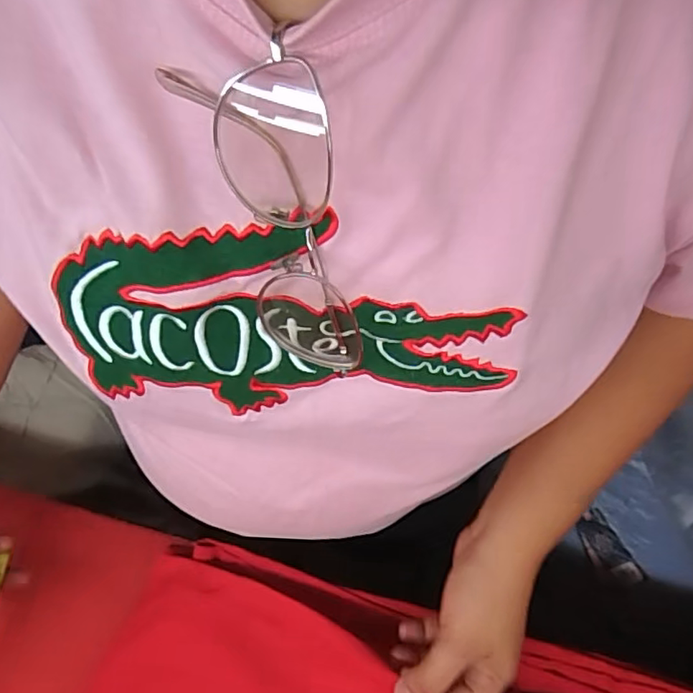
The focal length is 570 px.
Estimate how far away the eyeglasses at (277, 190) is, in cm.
22.4
